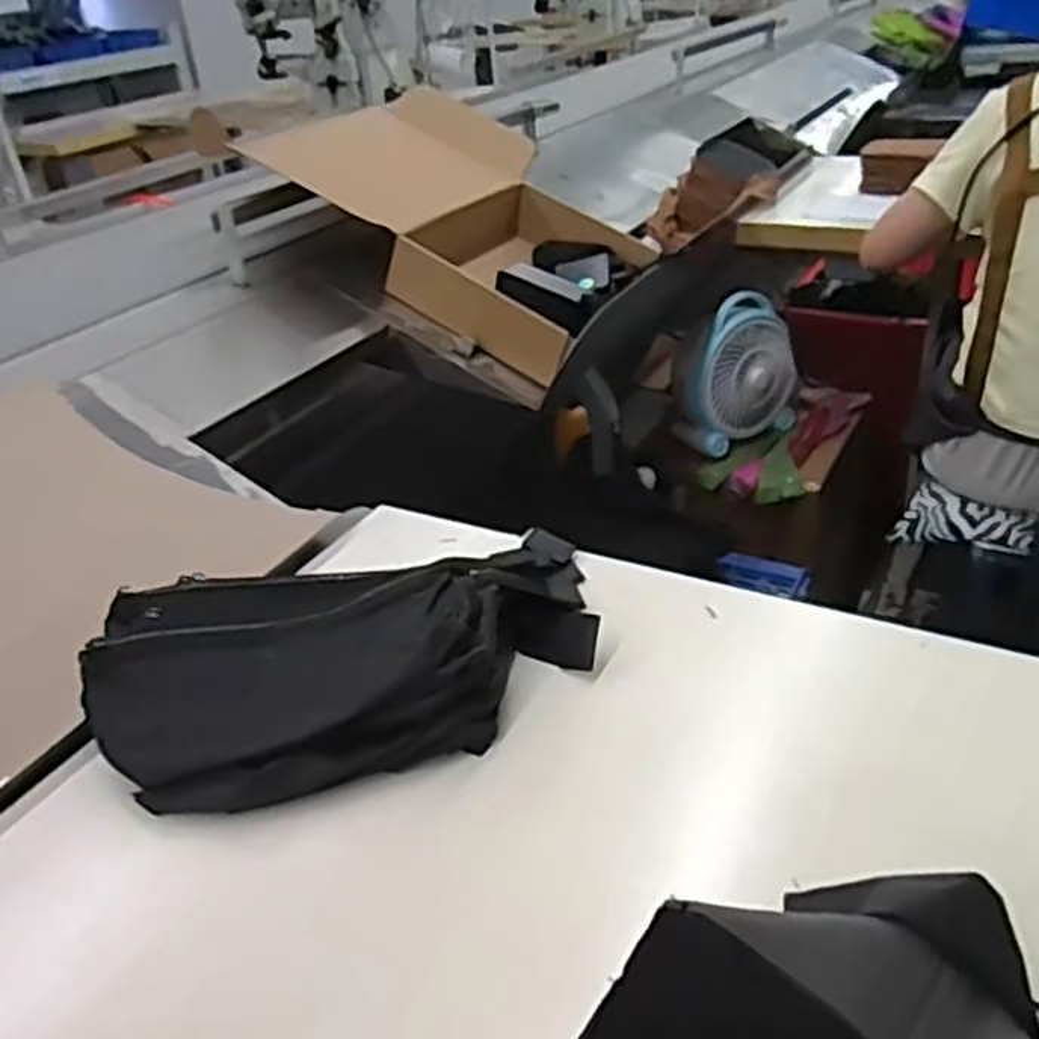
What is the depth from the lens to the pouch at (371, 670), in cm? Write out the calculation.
Opposite edges: (84, 712), (598, 640)
Physical size across the line of sight ≈ 32.2 cm
Apparent size = √((598 − 84)² + (712 − 640)²) = 519 px
Focal length ≈ 950 px
Depth = focal length × physical size / apparent size = 950 × 32.2 / 519 = 58.9 cm
